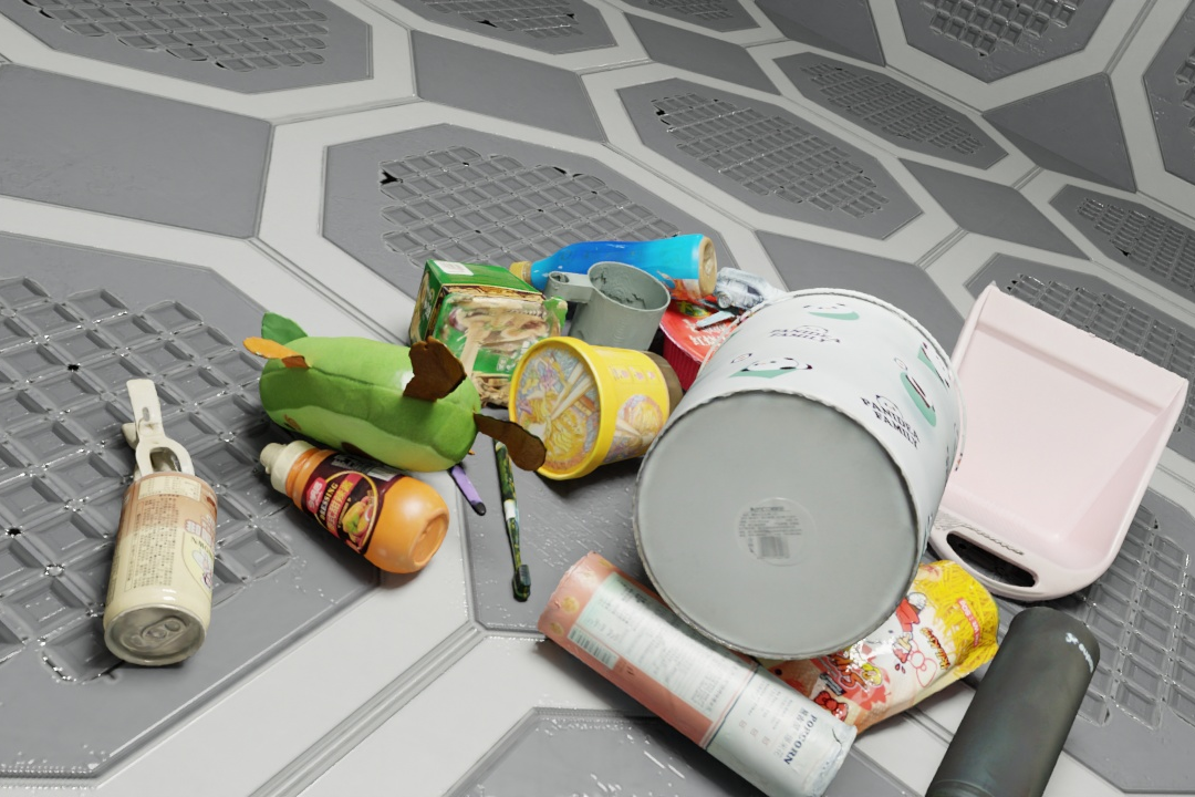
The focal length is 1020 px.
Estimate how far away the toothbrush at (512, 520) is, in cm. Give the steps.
Edge pixels: (502, 443), (523, 601)
Physical span across the view ≈ 12.7 cm
Apparent span = √((523 − 502)² + (601 − 443)²) = 159 px
Depth = focal length × physical span / apparent span = 1020 × 12.7 / 159 = 81.5 cm
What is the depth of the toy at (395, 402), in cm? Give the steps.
Edge pixels: (259, 391), (540, 439)
Physical span across the view ≈ 21.0 cm
Apparent span = √((540 − 259)² + (439 − 391)²) = 285 px
Depth = focal length × physical span / apparent span = 1020 × 21.0 / 285 = 75.2 cm
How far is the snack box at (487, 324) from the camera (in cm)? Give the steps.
Edge pixels: (424, 264), (531, 345)
Physical span across the view ≈ 12.0 cm
Apparent span = √((531 − 424)² + (345 − 264)²) = 134 px
Depth = focal length × physical span / apparent span = 1020 × 12.0 / 134 = 91.3 cm
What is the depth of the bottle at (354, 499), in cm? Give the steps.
Edge pixels: (259, 455), (440, 544)
Physical span across the view ≈ 14.5 cm
Apparent span = √((440 − 259)² + (544 − 455)²) = 202 px
Depth = focal length × physical span / apparent span = 1020 × 14.5 / 202 = 73.2 cm
